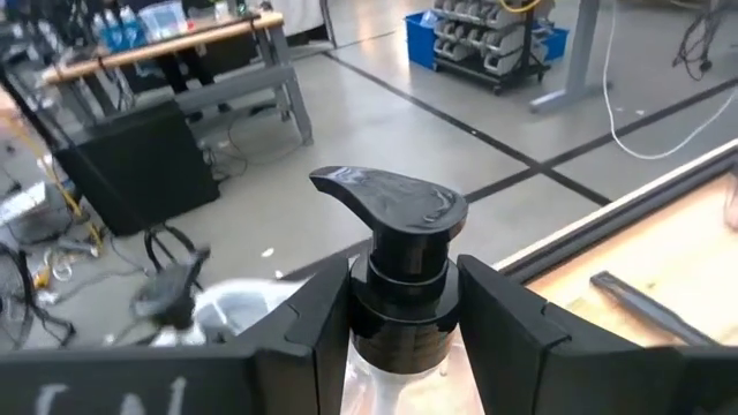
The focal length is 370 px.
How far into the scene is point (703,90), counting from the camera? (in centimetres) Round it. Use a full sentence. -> Point (703,90) lies at roughly 238 centimetres from the camera.
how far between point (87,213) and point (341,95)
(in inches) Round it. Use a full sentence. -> Point (87,213) and point (341,95) sit about 81 inches from each other.
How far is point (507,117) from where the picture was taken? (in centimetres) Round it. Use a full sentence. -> The z-distance from the camera to point (507,117) is 251 centimetres.
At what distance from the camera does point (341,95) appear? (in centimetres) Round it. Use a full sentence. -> Looking through the camera, point (341,95) is about 327 centimetres away.
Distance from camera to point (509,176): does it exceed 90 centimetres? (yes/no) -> Yes.
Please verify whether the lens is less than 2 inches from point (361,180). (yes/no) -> No.
